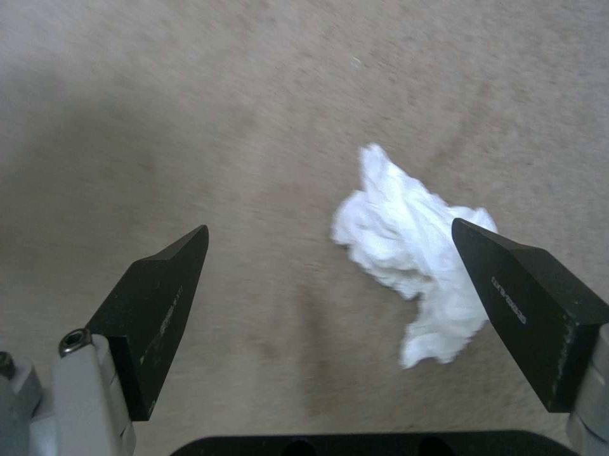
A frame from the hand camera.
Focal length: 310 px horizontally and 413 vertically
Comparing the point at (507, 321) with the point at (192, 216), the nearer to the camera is the point at (507, 321).
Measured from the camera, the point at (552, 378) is 3 inches away.
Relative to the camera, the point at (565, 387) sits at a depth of 3 inches.
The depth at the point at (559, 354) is 3 inches.
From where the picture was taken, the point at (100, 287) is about 8 inches away.
